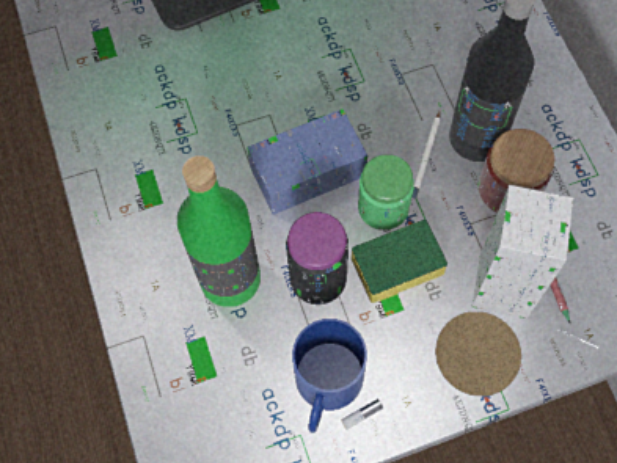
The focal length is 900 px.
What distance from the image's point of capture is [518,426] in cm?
190.1

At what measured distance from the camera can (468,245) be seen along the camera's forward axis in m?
1.14

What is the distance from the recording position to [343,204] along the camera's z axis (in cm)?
116.0

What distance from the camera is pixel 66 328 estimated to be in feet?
6.58

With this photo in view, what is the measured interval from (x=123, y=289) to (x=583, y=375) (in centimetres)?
56.5

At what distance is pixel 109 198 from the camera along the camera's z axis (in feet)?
3.84

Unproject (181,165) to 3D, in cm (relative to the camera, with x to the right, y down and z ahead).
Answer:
(-16.6, -8.6, 118.7)

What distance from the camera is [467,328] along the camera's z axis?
3.576 ft

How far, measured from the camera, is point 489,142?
112.8cm

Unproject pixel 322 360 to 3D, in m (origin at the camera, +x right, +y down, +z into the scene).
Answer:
(0.017, 0.153, 1.080)

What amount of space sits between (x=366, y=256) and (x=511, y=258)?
8.27 inches

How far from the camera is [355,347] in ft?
3.44

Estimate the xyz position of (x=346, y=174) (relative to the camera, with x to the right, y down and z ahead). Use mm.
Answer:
(48, -72, 1143)

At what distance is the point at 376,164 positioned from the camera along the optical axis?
107.6 cm
